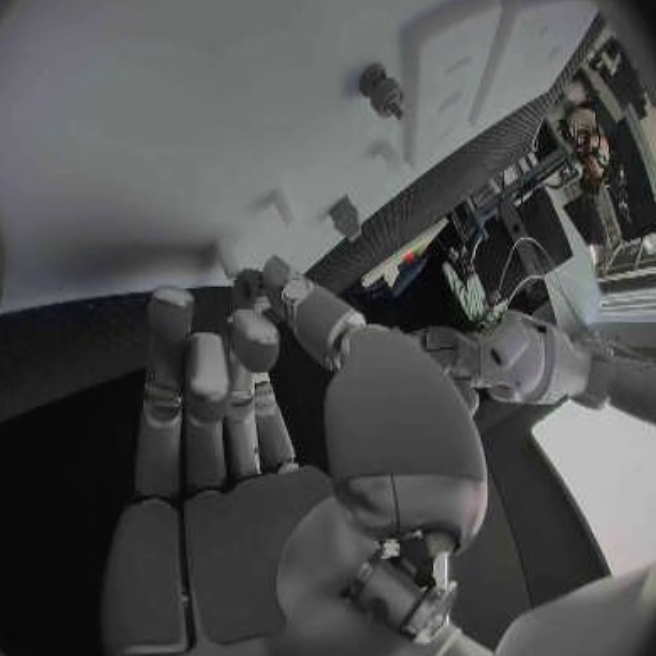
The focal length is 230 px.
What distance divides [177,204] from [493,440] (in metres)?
2.618

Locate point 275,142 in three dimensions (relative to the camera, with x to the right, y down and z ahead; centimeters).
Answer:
(-2.0, -6.2, 8.0)

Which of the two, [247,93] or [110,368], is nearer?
[247,93]

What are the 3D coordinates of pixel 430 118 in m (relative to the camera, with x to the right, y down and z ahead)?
(0.066, -0.102, 0.110)

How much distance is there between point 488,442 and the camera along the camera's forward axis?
1.868 m

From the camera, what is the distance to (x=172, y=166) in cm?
5.7

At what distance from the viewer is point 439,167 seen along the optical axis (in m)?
0.223

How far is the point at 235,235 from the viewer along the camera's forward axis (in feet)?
0.386

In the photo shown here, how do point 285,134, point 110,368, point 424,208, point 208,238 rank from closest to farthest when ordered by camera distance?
point 285,134
point 208,238
point 110,368
point 424,208

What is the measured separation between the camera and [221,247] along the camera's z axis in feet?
0.387

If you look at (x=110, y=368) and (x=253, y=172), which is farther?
(x=110, y=368)

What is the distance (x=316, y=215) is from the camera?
0.161 meters

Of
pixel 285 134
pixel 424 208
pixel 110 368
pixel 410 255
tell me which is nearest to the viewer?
pixel 285 134

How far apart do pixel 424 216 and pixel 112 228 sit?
1.546ft

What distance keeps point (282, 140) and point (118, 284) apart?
0.309 ft

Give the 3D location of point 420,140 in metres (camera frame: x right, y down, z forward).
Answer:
(0.066, -0.101, 0.129)

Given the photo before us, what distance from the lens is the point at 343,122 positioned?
0.091 metres

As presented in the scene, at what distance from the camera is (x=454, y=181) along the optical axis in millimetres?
306

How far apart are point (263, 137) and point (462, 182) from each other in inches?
15.95

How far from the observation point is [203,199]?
0.263 ft

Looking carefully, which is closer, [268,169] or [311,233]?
[268,169]

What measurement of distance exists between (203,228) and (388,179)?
0.152 meters

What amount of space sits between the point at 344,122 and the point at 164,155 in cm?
8.0
